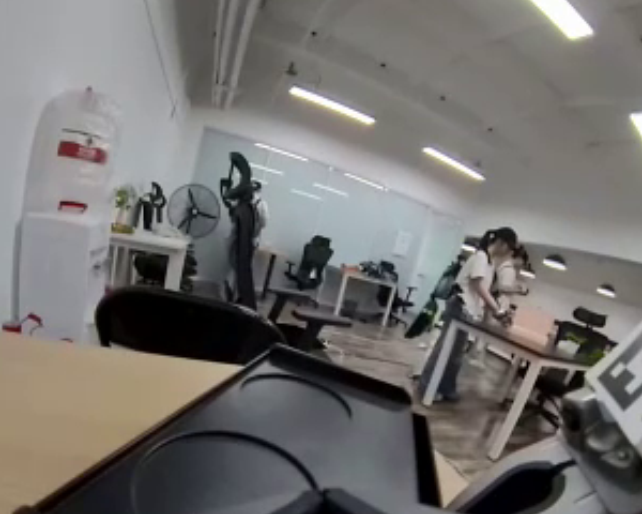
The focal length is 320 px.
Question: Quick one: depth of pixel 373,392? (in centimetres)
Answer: 25.5cm

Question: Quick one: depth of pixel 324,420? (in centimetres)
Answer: 19.1cm

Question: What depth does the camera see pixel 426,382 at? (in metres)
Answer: 2.307m

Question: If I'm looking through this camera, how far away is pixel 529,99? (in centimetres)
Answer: 349.6cm

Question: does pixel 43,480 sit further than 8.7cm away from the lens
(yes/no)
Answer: yes

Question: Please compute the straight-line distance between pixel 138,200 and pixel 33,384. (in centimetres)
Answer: 289.0cm

